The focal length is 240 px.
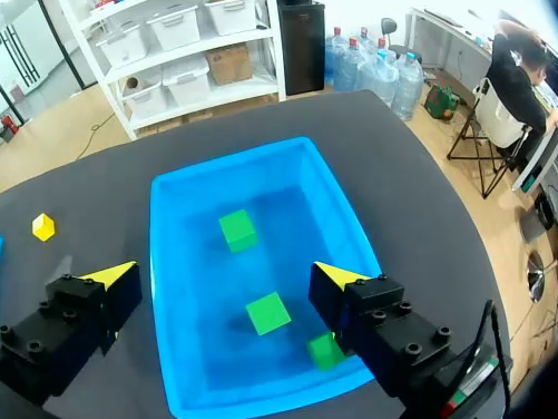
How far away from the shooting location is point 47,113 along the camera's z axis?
2008 millimetres

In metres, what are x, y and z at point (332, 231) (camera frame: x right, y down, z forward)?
(0.051, 0.021, 0.221)

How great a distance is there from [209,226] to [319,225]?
121 millimetres

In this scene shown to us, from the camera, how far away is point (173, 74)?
1.201 m

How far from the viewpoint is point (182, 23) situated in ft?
2.941

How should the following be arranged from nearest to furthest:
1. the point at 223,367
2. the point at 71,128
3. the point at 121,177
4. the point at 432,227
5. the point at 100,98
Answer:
the point at 223,367 → the point at 432,227 → the point at 121,177 → the point at 71,128 → the point at 100,98

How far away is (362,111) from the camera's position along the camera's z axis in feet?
1.192

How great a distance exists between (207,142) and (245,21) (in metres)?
1.158

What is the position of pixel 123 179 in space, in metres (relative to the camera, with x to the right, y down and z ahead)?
(-0.242, -0.042, 0.308)

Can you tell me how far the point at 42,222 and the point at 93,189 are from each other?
111 mm

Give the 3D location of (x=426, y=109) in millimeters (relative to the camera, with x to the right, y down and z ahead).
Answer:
(1173, -700, 1434)

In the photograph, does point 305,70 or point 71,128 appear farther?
point 71,128

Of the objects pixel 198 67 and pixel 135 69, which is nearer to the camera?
pixel 135 69

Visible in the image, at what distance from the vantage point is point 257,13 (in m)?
1.072

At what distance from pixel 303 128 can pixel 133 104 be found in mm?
1400

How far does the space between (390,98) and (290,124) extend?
122.3cm

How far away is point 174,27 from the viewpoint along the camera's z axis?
897 millimetres

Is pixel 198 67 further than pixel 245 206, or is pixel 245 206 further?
pixel 198 67

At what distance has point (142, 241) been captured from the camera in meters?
0.256

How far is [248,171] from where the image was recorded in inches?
9.27

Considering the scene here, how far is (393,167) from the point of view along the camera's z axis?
0.987 ft

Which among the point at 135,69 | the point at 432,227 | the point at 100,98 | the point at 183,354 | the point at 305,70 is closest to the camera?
the point at 183,354

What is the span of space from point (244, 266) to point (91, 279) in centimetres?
17.6
